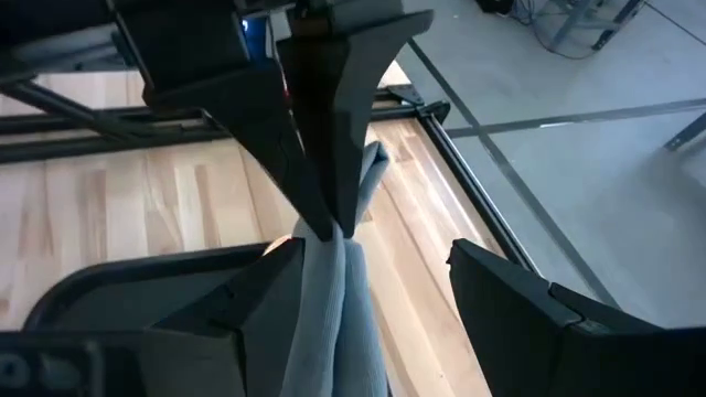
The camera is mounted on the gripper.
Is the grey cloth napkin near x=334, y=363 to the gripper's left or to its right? Left
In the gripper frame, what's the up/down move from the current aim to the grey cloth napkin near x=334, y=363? Down by 1.6 inches
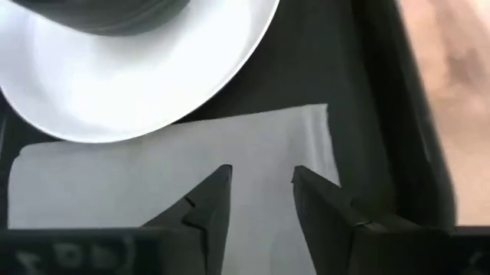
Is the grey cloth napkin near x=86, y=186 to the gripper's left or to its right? Left
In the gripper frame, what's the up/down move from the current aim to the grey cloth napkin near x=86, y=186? Down by 2.1 inches
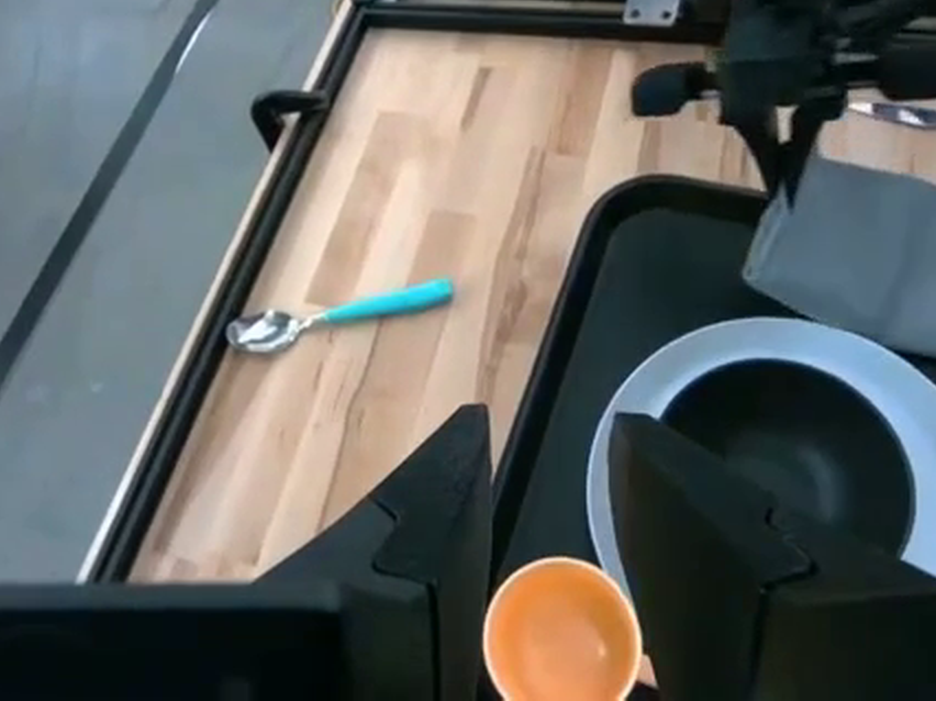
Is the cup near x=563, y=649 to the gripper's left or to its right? Right
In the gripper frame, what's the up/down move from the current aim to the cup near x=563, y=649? Down by 10.4 inches
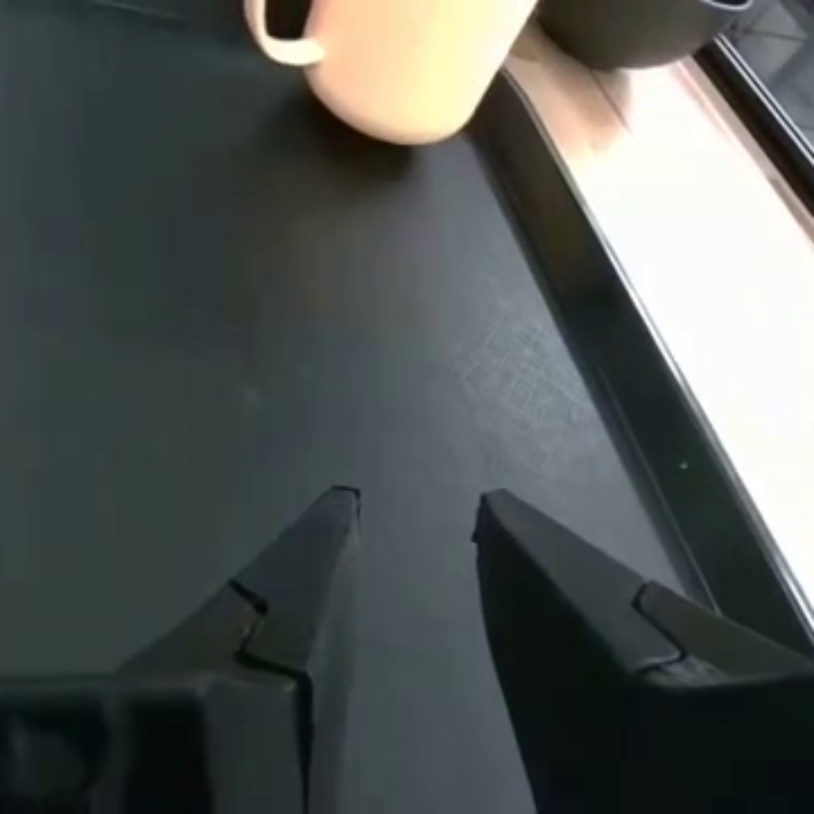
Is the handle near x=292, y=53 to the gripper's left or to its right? Left
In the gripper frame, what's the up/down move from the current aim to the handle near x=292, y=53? Up by 3.3 inches
